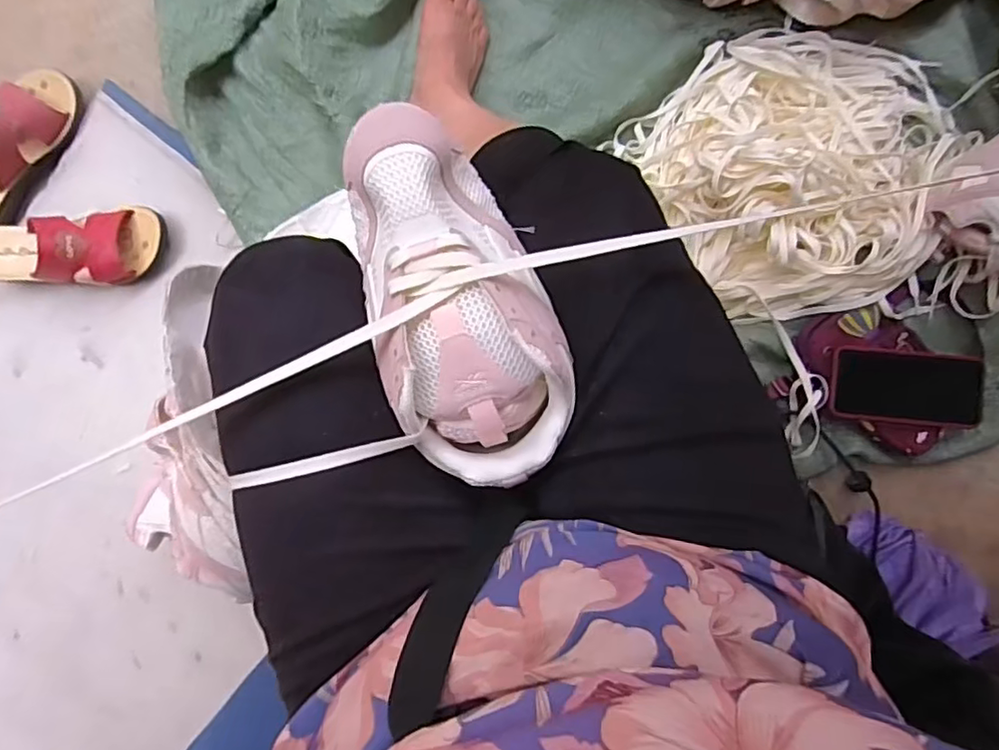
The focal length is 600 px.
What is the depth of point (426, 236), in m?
0.326
